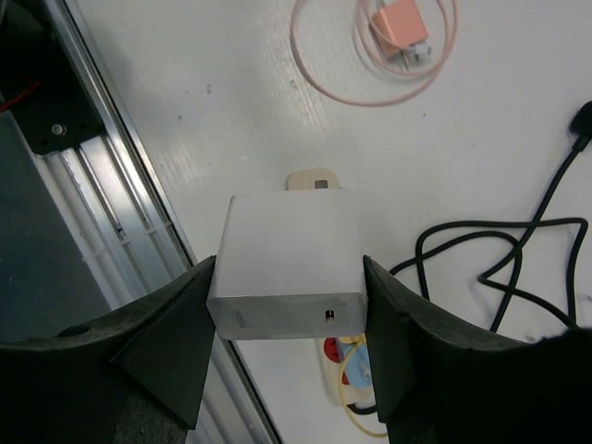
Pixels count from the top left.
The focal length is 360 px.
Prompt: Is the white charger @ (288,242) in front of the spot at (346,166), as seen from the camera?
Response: yes

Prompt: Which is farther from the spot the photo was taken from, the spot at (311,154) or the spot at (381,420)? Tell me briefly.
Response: The spot at (311,154), I'd say.

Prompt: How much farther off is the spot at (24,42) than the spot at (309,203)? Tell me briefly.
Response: The spot at (24,42) is farther by 151mm.

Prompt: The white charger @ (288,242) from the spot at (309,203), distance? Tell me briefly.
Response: Approximately 23mm.

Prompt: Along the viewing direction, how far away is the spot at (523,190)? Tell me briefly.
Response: Looks like 403mm.

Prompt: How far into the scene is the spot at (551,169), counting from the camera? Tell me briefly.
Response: The depth is 403mm.

